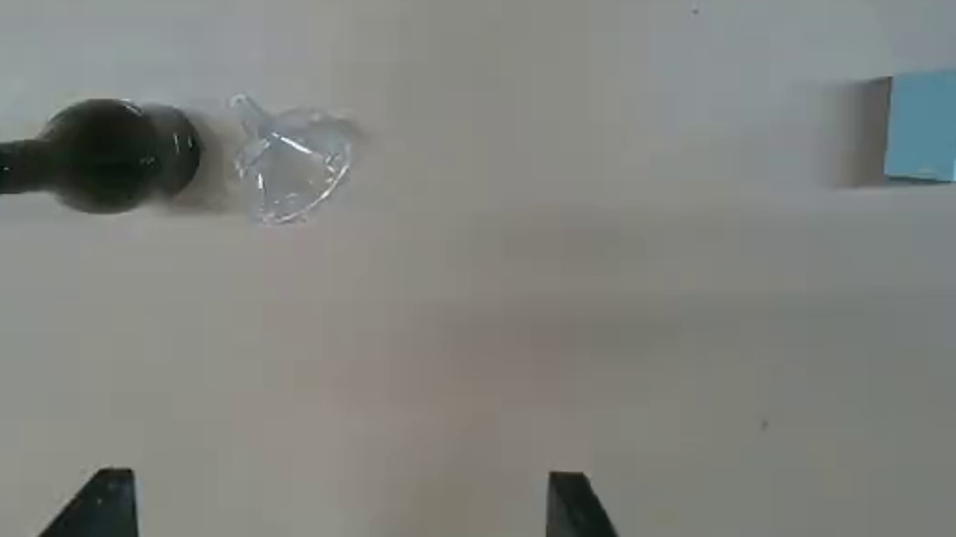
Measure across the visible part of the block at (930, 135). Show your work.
Physical size ≈ 9.0 cm
Edge pixels: (930, 73), (930, 179)
Size in the image = 179 - 73 = 106 px
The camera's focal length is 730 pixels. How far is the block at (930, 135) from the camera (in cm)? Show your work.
Distance from the camera = focal length · physical size / size in the image = 730 · 9.0 / 106 = 62.0 cm
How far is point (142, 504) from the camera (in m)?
0.712
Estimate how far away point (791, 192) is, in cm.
66.4
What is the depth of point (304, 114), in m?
0.653
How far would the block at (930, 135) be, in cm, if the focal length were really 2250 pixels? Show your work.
Distance from the camera = focal length · physical size / size in the image = 2250 · 9.0 / 106 = 191.0 cm
